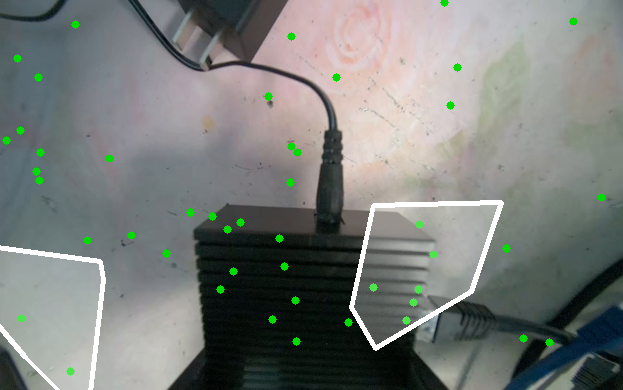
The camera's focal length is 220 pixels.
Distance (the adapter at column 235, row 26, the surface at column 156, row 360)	16 centimeters
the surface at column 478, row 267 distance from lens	15 centimeters
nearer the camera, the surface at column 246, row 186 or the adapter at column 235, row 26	The adapter at column 235, row 26
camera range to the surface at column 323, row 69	11 centimeters
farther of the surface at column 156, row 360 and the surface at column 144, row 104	The surface at column 156, row 360
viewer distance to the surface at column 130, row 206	11 centimeters
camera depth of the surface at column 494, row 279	15 centimeters
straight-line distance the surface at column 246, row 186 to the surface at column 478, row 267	16 centimeters
